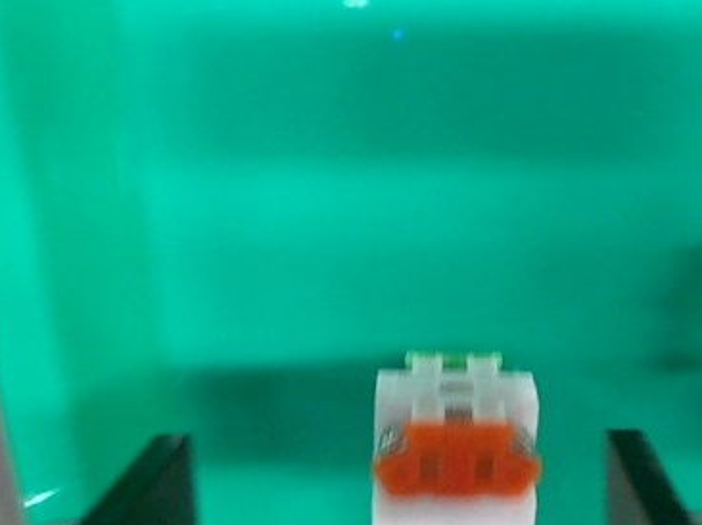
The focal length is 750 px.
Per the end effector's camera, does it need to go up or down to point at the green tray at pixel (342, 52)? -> Up.
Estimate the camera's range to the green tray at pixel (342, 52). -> 16.1 cm.
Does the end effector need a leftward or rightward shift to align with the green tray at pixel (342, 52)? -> Left.
